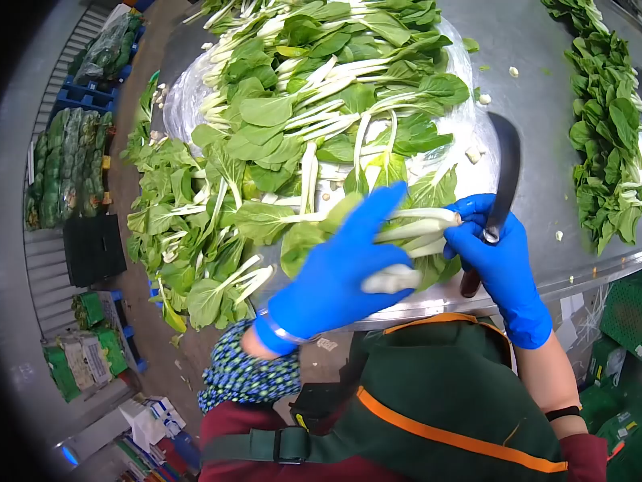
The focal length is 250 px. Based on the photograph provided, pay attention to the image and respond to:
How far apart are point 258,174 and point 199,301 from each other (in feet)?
1.05

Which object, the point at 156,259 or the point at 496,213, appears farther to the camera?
the point at 156,259

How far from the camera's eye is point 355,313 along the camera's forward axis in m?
0.20

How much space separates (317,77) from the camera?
378 millimetres

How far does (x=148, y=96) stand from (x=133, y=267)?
183.9 cm

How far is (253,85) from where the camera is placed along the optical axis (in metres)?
0.39

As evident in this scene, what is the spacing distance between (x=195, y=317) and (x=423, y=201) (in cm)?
55.5

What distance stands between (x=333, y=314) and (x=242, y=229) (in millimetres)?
333

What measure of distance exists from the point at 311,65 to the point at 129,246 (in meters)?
1.12

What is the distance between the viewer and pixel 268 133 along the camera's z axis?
0.40m

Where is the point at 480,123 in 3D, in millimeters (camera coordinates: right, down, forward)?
(290, -222, 348)

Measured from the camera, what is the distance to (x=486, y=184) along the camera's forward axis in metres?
0.36

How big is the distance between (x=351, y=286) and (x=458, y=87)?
0.40 m

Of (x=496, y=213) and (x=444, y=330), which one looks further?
(x=444, y=330)

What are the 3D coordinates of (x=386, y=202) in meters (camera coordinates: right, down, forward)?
(0.060, -0.035, 0.218)

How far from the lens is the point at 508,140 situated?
109 millimetres

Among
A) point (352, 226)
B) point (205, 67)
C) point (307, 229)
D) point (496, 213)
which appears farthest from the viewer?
point (205, 67)

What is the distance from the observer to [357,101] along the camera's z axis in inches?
15.11

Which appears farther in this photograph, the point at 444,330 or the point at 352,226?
the point at 444,330

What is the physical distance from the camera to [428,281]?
40.8 cm

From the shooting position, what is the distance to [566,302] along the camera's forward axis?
0.92 m

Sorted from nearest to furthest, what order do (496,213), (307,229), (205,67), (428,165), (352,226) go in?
(496,213)
(352,226)
(307,229)
(428,165)
(205,67)

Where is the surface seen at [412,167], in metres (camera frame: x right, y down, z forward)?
(0.154, -0.126, 0.388)
